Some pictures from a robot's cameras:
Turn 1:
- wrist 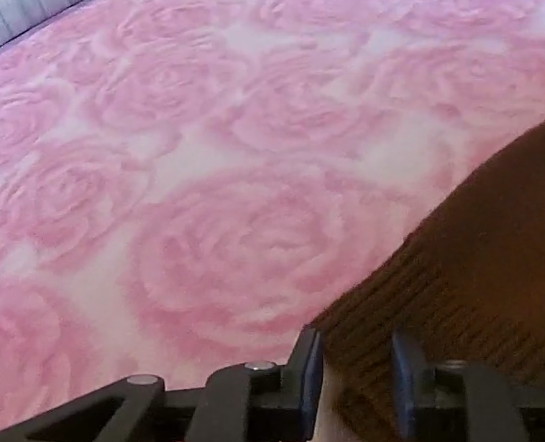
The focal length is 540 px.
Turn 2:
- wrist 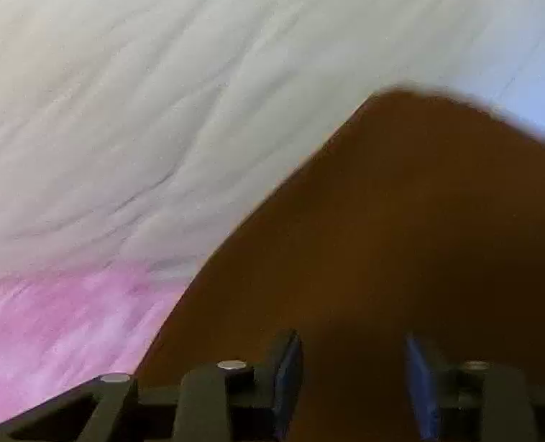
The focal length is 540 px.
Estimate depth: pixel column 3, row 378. Estimated at 408 millimeters.
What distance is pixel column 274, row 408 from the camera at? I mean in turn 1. It's about 97 millimeters away.
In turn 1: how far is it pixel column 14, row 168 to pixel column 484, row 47 Around 332 millimeters, point to point.
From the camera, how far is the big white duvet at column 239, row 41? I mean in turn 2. Close to 349 millimeters.
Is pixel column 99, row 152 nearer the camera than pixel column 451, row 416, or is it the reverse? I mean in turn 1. Pixel column 451, row 416.
